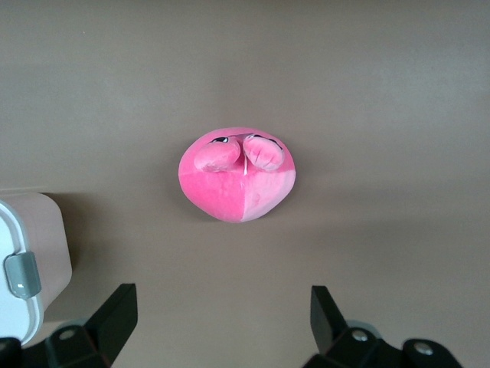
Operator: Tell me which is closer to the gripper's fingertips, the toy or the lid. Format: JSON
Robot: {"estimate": "toy"}
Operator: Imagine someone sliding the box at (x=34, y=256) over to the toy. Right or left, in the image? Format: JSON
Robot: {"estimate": "right"}
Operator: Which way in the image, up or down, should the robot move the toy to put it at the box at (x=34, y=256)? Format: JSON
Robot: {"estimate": "down"}
